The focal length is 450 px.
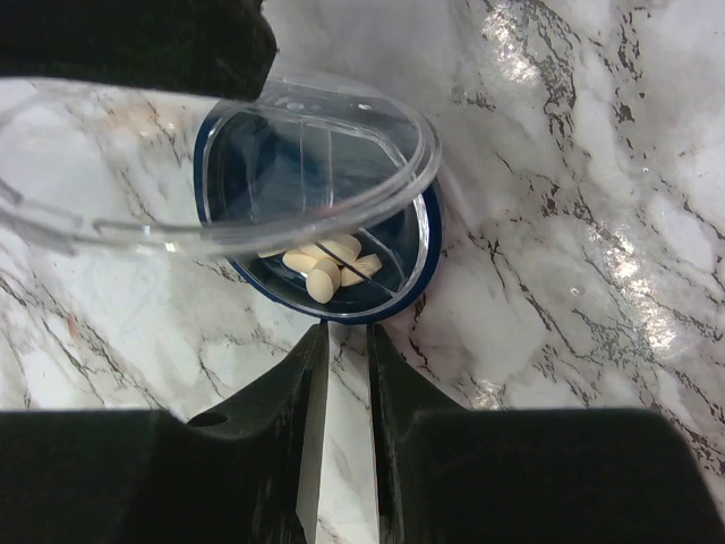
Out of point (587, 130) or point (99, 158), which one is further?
point (99, 158)

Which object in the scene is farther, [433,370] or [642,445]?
[433,370]

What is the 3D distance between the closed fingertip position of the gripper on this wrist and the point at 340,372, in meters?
0.02

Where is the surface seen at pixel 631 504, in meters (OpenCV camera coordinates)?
(0.018, 0.015, 0.029)

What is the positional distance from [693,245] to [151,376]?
20.3 cm

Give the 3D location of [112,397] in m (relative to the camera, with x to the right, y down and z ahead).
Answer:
(-0.118, 0.057, 0.205)

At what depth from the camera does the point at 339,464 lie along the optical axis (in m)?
0.17

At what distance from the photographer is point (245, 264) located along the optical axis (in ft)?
0.49

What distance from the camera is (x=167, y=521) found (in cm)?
3.6

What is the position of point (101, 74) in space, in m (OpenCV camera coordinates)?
(-0.035, -0.026, 0.057)

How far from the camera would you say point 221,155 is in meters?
0.13

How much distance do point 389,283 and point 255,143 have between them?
5.9cm

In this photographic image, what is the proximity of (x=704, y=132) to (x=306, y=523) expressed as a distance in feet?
0.42

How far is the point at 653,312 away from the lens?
0.405 ft

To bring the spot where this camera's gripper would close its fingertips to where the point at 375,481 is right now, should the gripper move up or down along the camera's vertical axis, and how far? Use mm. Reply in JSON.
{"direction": "down", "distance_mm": 60}

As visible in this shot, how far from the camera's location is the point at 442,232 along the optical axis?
12.9 cm

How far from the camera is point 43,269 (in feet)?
0.64

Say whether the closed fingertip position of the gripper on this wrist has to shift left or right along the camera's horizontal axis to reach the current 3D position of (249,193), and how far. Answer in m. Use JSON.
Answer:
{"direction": "left", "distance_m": 0.030}

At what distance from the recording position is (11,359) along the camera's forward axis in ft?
0.72

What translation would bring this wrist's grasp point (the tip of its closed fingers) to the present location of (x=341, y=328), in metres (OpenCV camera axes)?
(-0.002, -0.001, 0.008)

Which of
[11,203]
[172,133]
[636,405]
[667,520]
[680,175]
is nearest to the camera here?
[667,520]

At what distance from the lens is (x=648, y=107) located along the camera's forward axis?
110mm

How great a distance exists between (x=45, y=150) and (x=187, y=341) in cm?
9.4

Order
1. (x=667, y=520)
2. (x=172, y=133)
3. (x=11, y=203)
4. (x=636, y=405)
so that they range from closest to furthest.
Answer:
(x=667, y=520)
(x=636, y=405)
(x=172, y=133)
(x=11, y=203)

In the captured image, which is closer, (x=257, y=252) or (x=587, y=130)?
(x=587, y=130)

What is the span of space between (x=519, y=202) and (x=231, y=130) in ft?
0.28

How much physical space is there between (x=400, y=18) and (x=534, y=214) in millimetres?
66
